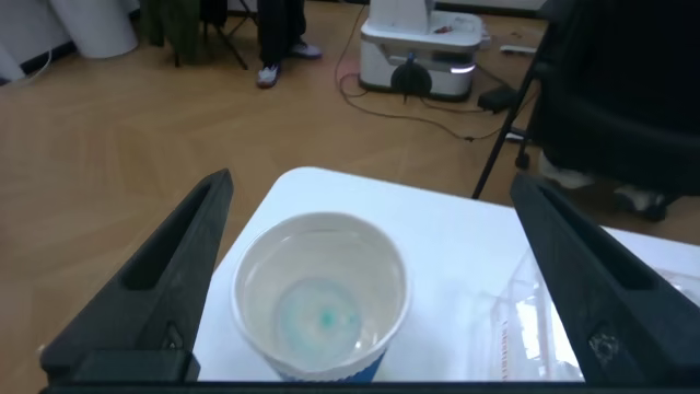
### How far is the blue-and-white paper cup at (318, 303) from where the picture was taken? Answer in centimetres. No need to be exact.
15 cm

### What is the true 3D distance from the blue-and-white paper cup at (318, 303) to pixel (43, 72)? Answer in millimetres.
2729 mm

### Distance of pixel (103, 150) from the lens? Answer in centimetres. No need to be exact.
154 cm

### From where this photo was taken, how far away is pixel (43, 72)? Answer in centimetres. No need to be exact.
207 cm

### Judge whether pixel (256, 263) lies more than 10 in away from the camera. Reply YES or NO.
NO

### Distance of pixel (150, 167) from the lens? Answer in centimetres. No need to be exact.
145 cm

